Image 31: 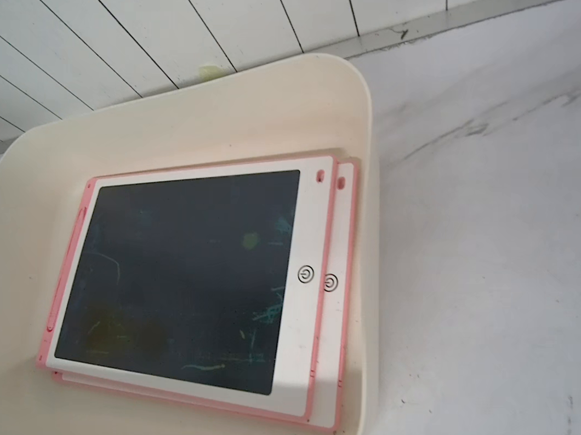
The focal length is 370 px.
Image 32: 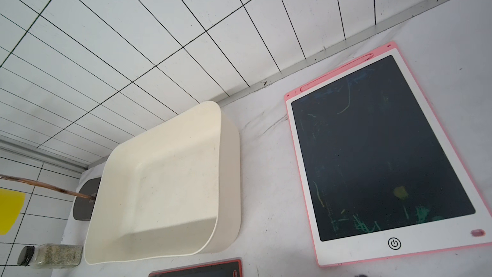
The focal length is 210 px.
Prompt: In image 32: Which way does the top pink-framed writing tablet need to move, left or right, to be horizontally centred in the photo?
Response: left

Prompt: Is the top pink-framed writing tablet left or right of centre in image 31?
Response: left

